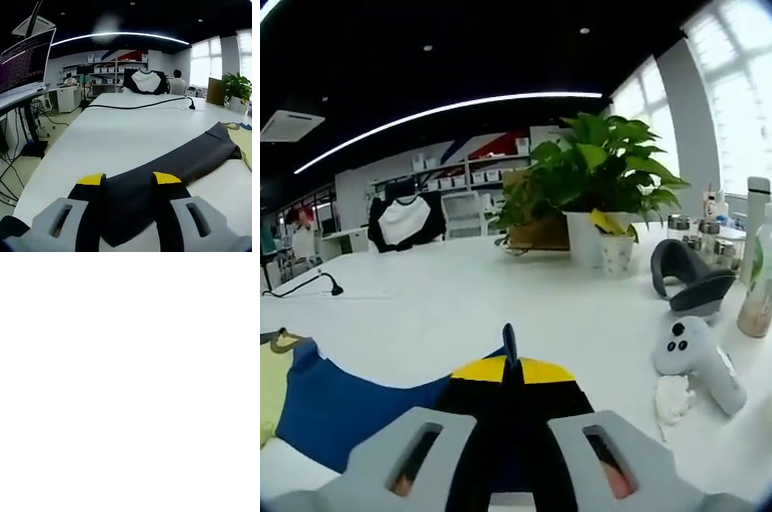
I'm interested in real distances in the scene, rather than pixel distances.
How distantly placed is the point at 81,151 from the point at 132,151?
0.093 metres

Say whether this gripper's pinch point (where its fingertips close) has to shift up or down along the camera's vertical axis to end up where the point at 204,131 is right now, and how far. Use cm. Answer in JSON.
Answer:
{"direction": "up", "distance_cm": 3.4}

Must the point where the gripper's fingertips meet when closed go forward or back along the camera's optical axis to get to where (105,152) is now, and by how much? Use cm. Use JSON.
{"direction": "forward", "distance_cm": 6.2}

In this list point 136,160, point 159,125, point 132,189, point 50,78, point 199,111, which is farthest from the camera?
point 50,78

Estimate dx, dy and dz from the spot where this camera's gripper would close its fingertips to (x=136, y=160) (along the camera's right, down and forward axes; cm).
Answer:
(1.4, 0.6, 4.6)

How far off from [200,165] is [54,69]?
21.257 ft

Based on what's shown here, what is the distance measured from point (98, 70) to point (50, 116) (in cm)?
307.5

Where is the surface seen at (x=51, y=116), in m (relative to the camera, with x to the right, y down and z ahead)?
(-2.168, -0.259, 2.685)

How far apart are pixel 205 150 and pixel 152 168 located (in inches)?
4.86

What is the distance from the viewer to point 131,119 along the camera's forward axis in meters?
0.341

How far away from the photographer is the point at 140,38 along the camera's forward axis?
3.528 meters

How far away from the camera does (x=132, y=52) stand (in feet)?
14.558

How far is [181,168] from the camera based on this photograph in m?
0.138

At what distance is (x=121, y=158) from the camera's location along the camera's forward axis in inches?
6.83

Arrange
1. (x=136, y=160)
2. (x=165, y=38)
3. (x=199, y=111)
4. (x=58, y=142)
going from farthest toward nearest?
(x=165, y=38) → (x=199, y=111) → (x=58, y=142) → (x=136, y=160)

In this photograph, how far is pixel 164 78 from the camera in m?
1.072

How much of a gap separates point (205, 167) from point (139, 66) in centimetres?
525.3

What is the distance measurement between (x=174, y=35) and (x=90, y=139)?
176.58 inches

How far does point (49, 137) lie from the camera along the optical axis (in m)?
1.647

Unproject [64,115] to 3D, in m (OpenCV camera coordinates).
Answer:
(-1.731, -0.298, 2.774)

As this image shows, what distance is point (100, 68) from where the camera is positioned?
4.516m

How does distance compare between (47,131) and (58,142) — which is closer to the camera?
(58,142)

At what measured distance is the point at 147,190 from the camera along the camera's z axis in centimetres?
10.9

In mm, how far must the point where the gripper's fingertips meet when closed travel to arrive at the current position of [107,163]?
49

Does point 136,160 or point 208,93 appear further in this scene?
point 208,93

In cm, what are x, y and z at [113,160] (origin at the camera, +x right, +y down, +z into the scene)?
(-1.9, 5.5, 17.0)

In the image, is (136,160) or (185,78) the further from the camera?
(185,78)
